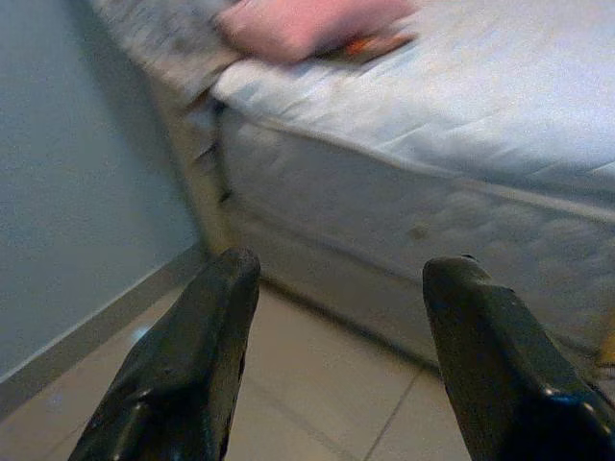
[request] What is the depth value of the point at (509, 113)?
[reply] 52.4 centimeters
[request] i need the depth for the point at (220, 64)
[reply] 81.0 centimeters
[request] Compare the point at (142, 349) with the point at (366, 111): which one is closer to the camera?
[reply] the point at (142, 349)
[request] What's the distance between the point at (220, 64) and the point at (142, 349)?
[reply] 84.6 centimeters
